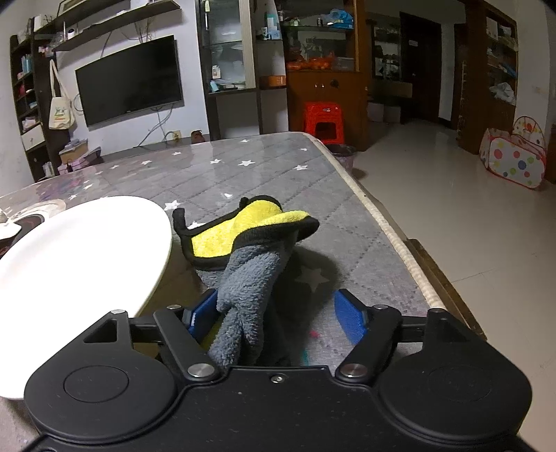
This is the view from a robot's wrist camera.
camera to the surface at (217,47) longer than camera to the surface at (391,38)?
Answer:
No
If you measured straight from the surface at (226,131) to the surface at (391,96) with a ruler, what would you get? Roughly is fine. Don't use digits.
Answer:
Two hundred ninety-three centimetres
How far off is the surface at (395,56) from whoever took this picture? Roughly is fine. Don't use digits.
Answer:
Three hundred twenty-five centimetres
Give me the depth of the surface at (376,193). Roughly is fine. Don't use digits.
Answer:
One hundred seventy centimetres
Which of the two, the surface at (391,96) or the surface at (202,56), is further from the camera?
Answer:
The surface at (391,96)
